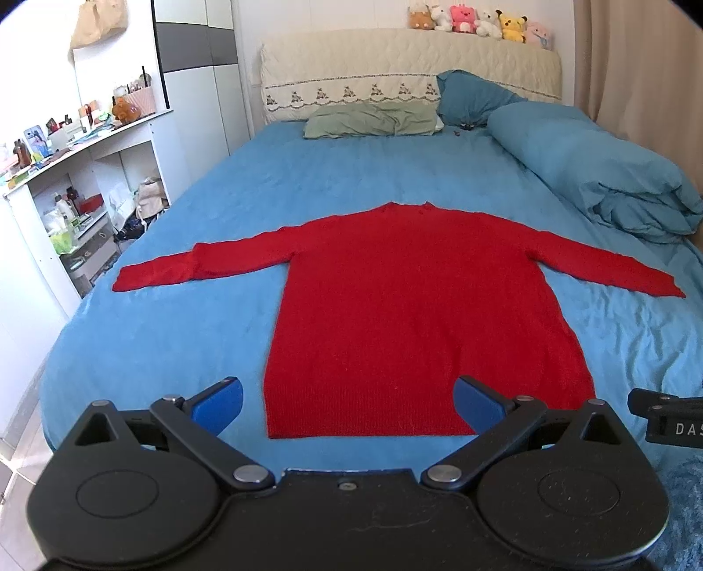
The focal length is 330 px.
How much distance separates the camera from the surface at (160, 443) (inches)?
Its depth is about 3.2 inches.

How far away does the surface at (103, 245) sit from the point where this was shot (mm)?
Approximately 1019 millimeters.

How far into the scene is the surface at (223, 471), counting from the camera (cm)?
6.1 centimeters from the camera.

